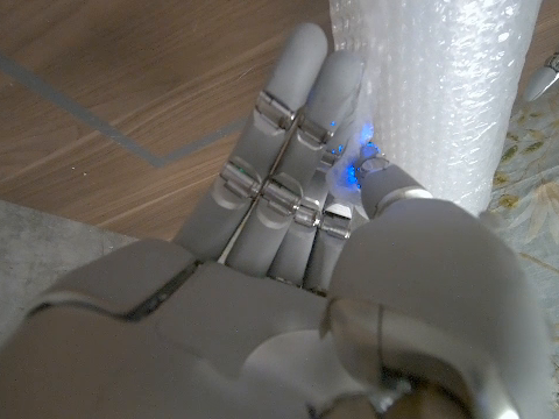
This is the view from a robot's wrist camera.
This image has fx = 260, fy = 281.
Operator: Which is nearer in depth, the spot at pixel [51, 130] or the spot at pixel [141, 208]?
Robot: The spot at pixel [51, 130].
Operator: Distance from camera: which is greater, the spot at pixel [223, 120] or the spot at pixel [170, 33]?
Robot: The spot at pixel [223, 120].
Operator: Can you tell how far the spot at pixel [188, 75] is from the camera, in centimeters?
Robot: 31.9 centimeters.
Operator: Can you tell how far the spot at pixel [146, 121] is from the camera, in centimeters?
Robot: 36.2 centimeters.
